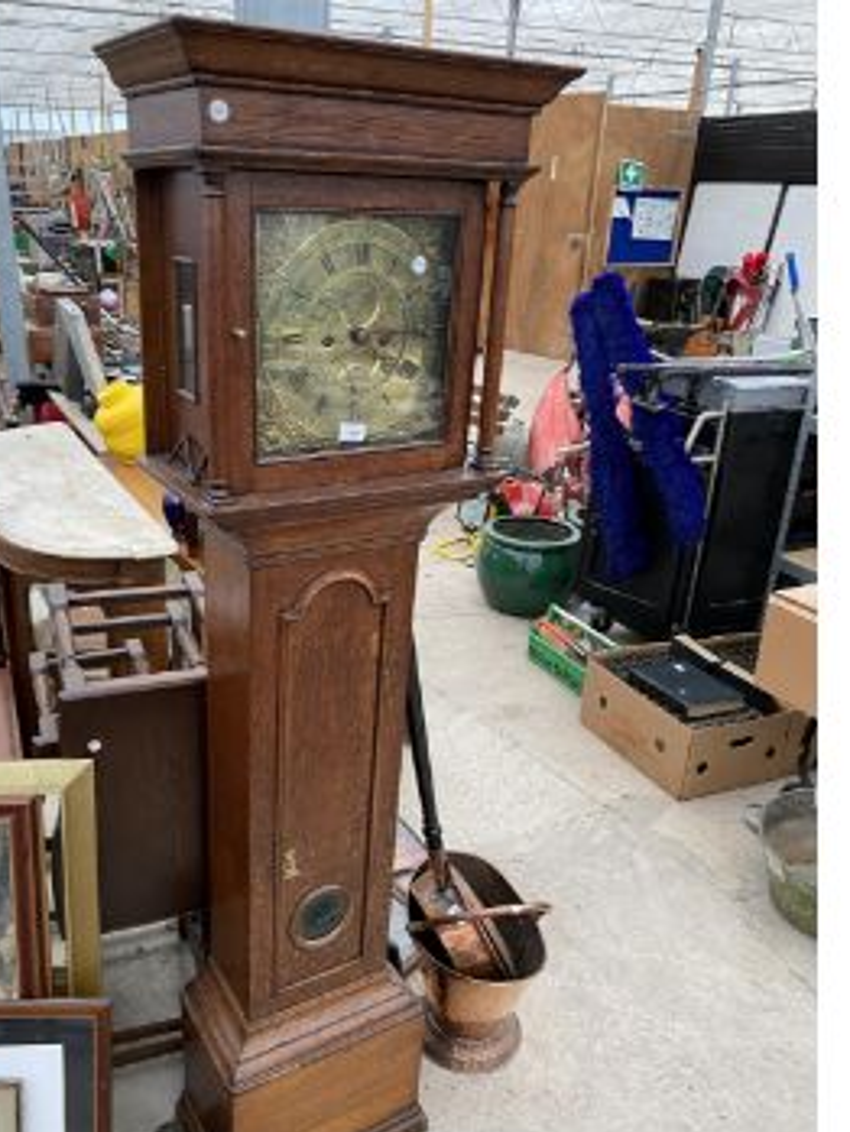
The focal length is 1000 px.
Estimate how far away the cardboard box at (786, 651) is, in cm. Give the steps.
Opposite edges: (806, 584), (806, 717)
Physical size ≈ 29.8 cm
Size in the image = 717 − 584 = 133 px
Depth = focal length × physical size / size in the image = 1000 × 29.8 / 133 = 224.1 cm
